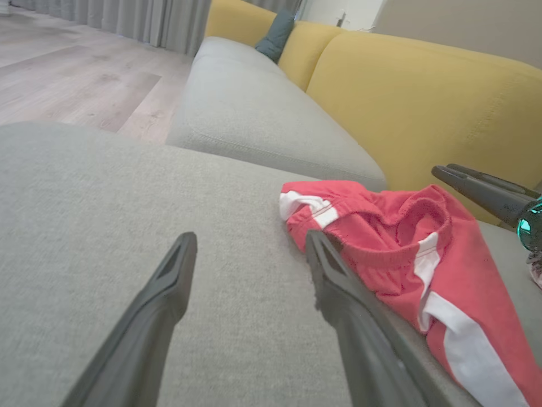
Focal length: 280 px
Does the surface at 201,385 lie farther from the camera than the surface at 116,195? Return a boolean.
false

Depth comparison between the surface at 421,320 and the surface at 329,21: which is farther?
the surface at 329,21

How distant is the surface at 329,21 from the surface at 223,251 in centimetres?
~261 cm

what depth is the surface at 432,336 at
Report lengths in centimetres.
~22 cm

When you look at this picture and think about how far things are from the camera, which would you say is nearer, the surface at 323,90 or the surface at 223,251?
the surface at 223,251

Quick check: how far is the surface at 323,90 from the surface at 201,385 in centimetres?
~140 cm

